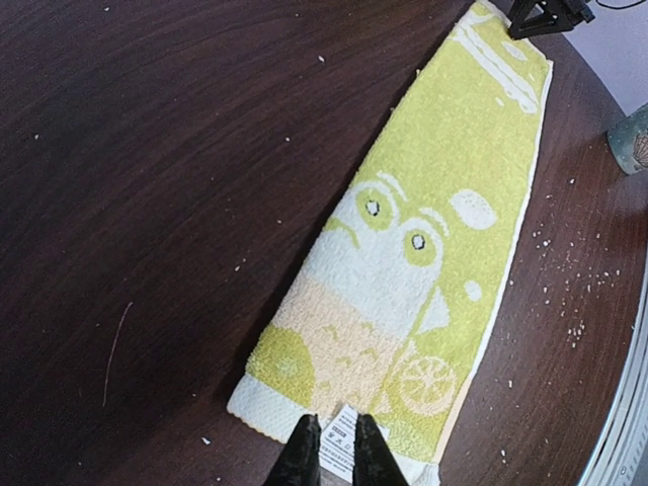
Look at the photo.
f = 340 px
side offset from the gripper to the towel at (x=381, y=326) ... right: 1.0 inches
gripper advance to level with the towel ... 3.4 inches
